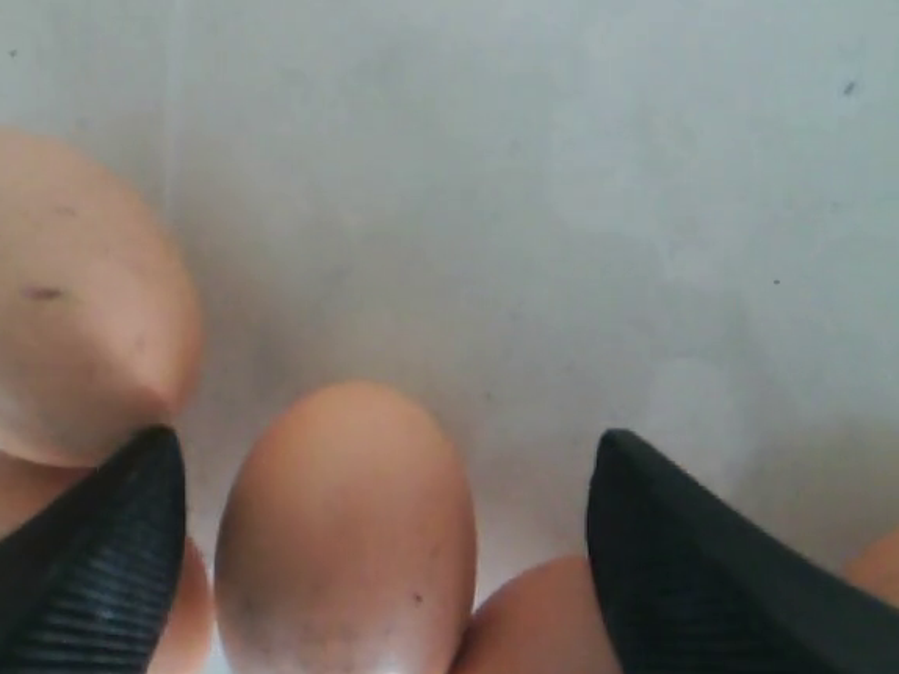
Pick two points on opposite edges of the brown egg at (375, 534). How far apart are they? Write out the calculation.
Physical size: about 3.9 cm
Edge pixels: (220, 534), (475, 534)
Size in the image = 475 - 220 = 255 px
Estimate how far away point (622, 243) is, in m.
0.139
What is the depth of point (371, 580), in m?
0.106
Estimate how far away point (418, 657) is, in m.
0.109
